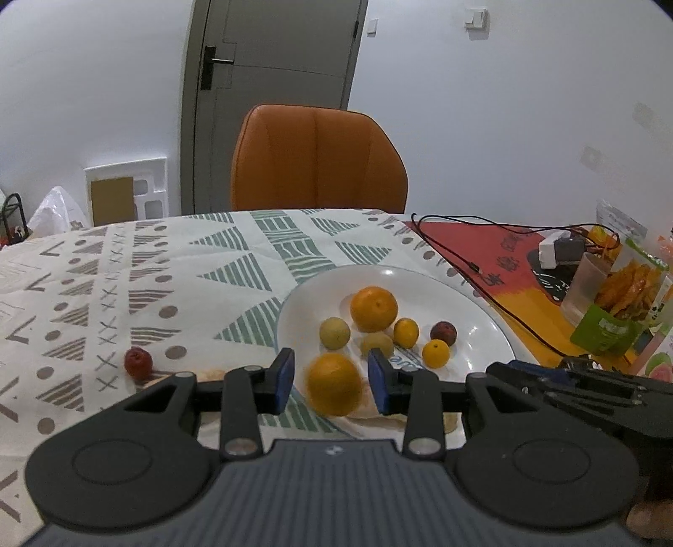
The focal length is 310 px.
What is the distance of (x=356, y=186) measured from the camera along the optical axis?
2.623 feet

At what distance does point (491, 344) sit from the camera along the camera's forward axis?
0.26 metres

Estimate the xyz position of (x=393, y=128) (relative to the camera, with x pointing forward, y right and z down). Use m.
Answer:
(1.260, 0.264, -0.677)

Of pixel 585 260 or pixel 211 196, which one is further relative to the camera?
pixel 211 196

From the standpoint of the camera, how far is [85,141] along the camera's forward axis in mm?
1062

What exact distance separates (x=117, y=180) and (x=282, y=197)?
3.703 feet

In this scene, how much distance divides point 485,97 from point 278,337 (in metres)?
1.01

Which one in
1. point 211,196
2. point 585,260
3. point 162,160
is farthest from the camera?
point 211,196

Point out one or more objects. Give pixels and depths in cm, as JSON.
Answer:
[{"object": "dark plum", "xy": [443, 333], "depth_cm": 27.4}, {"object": "white plate", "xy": [462, 303], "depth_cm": 29.8}, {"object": "orange chair", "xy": [315, 160], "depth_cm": 74.0}, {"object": "cup", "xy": [584, 286], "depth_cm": 34.5}, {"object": "blurred orange", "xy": [334, 385], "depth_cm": 14.7}, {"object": "small red fruit", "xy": [137, 362], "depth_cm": 19.3}]

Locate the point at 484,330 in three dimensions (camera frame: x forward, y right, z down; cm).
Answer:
(27.3, 14.5, 4.8)

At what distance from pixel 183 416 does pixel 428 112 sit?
4.151ft

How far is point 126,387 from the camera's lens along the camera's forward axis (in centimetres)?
18.9

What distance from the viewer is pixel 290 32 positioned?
119.0 centimetres

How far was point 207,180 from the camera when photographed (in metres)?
1.49

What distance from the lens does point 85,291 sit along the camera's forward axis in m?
0.26

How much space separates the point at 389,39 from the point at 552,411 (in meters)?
1.60

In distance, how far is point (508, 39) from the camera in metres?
0.63

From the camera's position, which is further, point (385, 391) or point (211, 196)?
point (211, 196)
